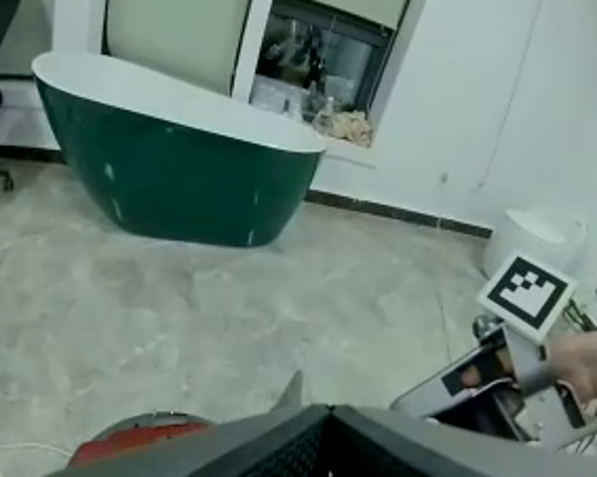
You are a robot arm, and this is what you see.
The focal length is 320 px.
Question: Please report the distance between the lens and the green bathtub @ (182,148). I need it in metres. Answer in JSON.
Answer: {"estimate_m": 1.08}

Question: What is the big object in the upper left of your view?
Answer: A freestanding bathtub

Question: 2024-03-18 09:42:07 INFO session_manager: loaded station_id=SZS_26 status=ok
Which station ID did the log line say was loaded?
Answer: SZS_26

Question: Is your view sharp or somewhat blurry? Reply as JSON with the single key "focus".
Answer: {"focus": "somewhat blurry"}

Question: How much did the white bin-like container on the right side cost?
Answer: I can't tell its price from the photo.

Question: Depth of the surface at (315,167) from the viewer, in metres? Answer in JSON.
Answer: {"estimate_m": 1.36}

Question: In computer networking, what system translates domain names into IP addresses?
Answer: DNS (Domain Name System)

